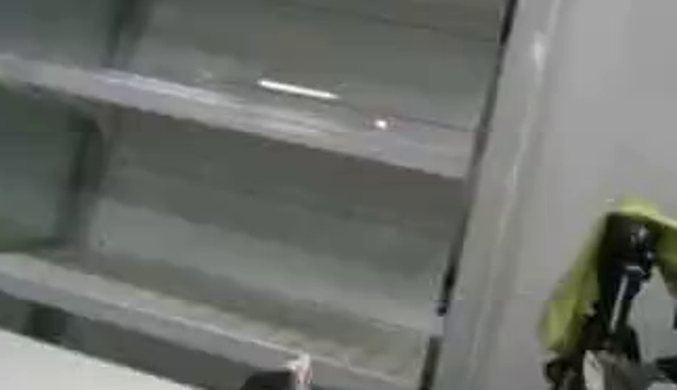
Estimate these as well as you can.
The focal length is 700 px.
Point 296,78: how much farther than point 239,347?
44 centimetres
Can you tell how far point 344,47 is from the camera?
154 centimetres
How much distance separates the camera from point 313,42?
156 centimetres
